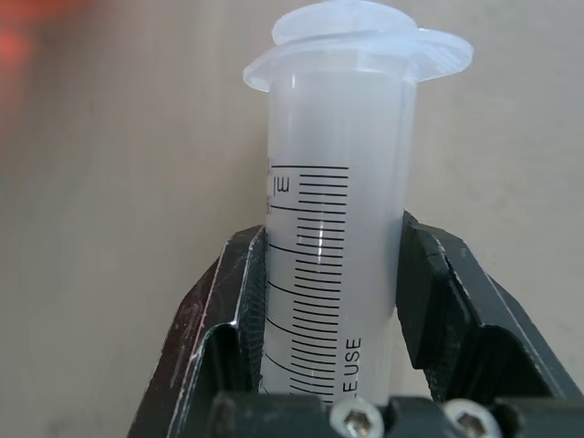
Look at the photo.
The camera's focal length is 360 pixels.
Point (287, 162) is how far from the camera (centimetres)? 8.3
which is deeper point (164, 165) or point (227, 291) point (164, 165)
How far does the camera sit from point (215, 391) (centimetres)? 6.2
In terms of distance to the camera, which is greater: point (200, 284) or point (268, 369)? point (268, 369)
